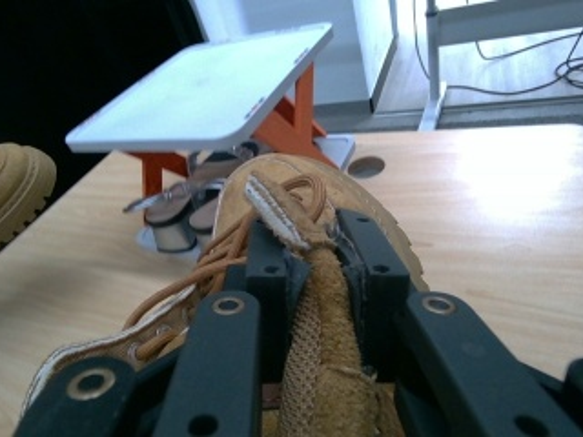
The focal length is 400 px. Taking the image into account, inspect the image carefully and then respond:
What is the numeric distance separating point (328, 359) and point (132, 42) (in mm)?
1669

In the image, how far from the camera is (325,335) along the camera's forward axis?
80 mm

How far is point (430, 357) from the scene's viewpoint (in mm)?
63

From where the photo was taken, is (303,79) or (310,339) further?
(303,79)

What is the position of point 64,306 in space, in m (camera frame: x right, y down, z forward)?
(-0.283, 0.110, 0.481)

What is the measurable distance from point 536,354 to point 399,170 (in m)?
0.266

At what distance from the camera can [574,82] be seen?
5.391 feet

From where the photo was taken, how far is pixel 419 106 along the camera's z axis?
1.821 m

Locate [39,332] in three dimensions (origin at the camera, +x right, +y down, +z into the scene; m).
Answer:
(-0.301, 0.136, 0.458)

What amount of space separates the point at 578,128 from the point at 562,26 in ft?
4.391

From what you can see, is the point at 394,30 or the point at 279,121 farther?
the point at 394,30

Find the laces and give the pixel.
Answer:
(201,264)

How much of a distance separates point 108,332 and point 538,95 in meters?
1.823

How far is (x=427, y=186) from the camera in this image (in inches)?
18.49

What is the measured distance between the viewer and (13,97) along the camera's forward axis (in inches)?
48.31

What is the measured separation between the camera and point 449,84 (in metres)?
1.895

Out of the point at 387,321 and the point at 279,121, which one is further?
the point at 279,121

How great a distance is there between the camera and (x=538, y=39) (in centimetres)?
198.9
